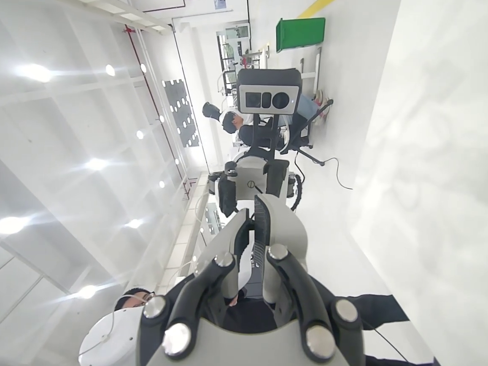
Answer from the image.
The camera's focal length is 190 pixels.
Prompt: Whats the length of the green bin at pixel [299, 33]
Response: 1.6 feet

